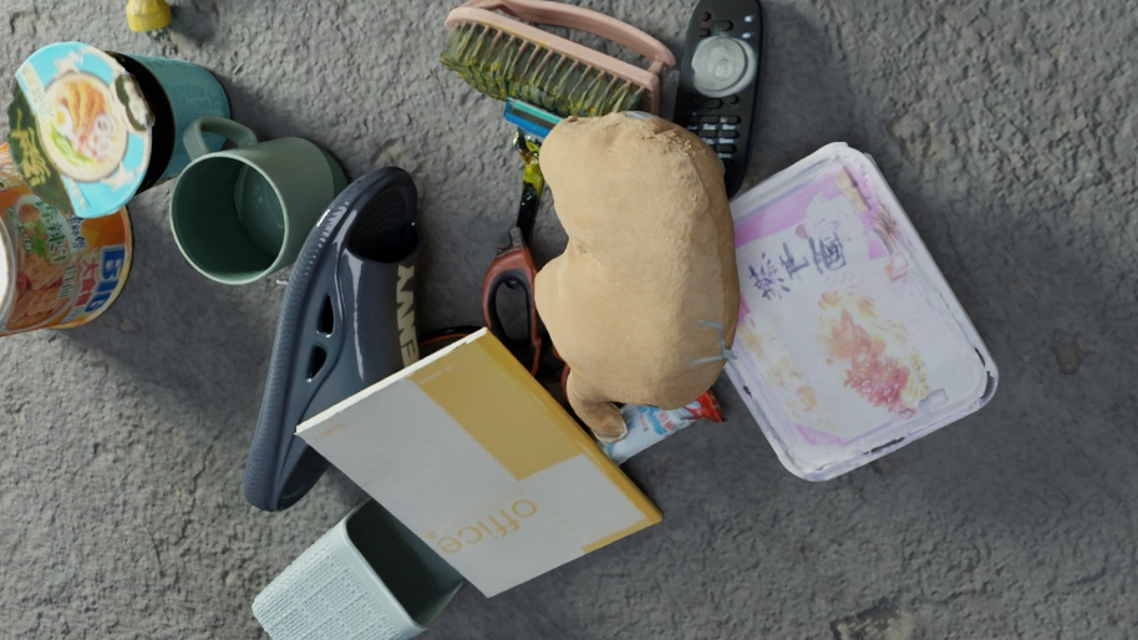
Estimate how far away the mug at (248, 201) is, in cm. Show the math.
Edges: (173, 185), (347, 185)
True size ≈ 11.5 cm
Size in pixels = 347 − 173 = 174 px
Focal length ≈ 1140 px
Depth = focal length × true size / size in pixels = 1140 × 11.5 / 174 = 75.3 cm
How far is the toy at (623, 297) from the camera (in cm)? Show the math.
Edges: (586, 116), (617, 441)
True size ≈ 18.8 cm
Size in pixels = √((617 − 586)² + (441 − 116)²) = 326 px
Depth = focal length × true size / size in pixels = 1140 × 18.8 / 326 = 65.7 cm
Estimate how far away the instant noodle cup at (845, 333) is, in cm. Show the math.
Edges: (751, 188), (905, 446)
True size ≈ 18.0 cm
Size in pixels = √((905 − 751)² + (446 − 188)²) = 300 px
Depth = focal length × true size / size in pixels = 1140 × 18.0 / 300 = 68.4 cm
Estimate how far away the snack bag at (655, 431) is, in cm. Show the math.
Edges: (600, 446), (715, 397)
True size ≈ 8.1 cm
Size in pixels = √((715 − 600)² + (446 − 397)²) = 125 px
Depth = focal length × true size / size in pixels = 1140 × 8.1 / 125 = 73.9 cm
